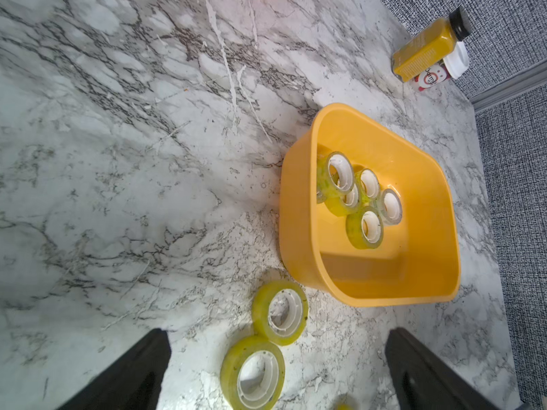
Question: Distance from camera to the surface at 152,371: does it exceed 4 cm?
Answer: Yes.

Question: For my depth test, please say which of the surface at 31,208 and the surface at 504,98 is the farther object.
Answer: The surface at 504,98.

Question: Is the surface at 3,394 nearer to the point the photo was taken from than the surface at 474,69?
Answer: Yes.

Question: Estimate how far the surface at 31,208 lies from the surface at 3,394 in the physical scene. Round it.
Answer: Roughly 9 cm.

